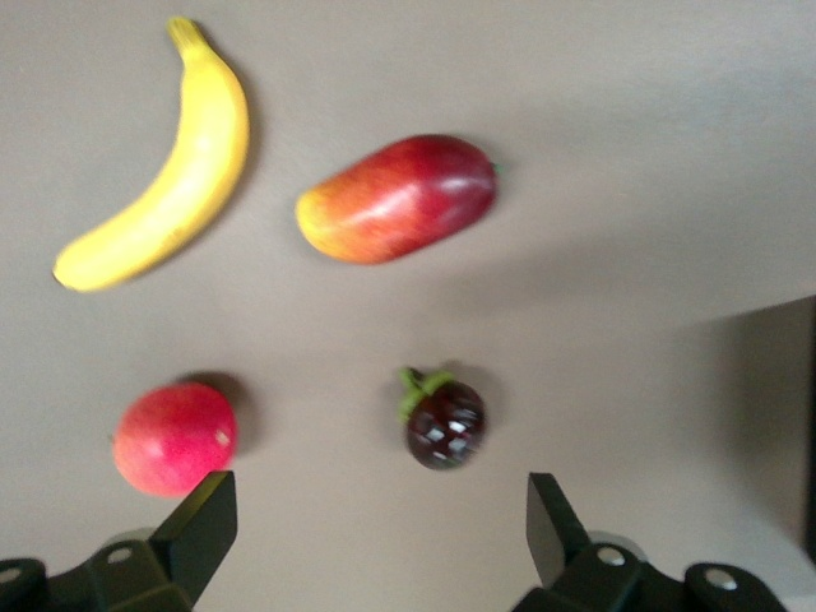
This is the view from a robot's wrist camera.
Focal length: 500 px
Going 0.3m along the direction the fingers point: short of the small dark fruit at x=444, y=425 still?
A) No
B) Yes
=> A) No
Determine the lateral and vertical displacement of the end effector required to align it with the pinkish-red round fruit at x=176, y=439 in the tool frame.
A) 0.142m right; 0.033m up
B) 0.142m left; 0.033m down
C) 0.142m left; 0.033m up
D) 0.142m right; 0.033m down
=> B) 0.142m left; 0.033m down
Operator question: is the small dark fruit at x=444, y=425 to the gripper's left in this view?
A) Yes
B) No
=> B) No
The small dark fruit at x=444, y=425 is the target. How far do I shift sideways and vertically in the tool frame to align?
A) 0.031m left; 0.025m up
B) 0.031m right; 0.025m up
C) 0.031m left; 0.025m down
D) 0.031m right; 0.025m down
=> D) 0.031m right; 0.025m down
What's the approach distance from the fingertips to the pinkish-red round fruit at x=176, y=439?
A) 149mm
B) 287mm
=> A) 149mm
